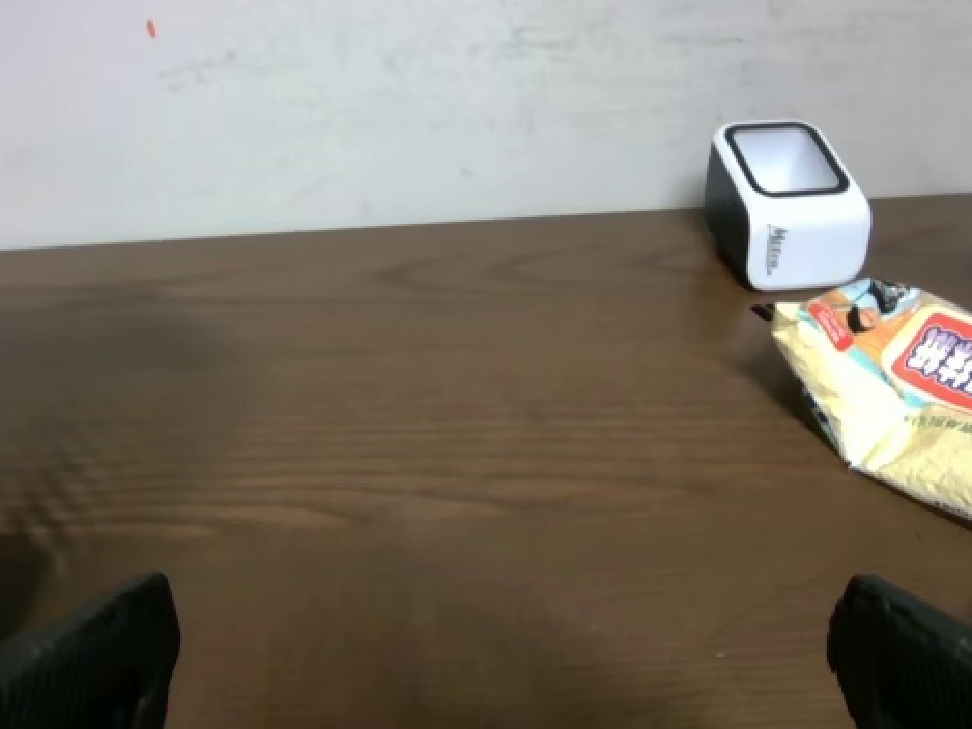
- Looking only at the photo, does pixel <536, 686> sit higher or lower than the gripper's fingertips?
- lower
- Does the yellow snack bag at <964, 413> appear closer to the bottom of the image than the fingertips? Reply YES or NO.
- NO
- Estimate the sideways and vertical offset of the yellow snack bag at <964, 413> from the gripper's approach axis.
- 22.4 cm to the right, then 8.5 cm down
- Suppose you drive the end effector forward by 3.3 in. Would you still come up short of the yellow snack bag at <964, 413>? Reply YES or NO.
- YES
